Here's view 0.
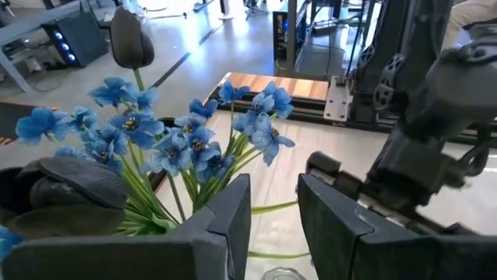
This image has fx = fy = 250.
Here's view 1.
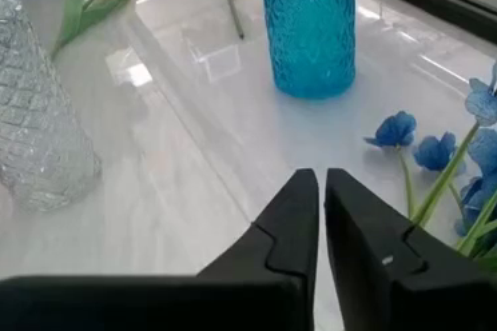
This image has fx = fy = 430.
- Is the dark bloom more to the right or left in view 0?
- left
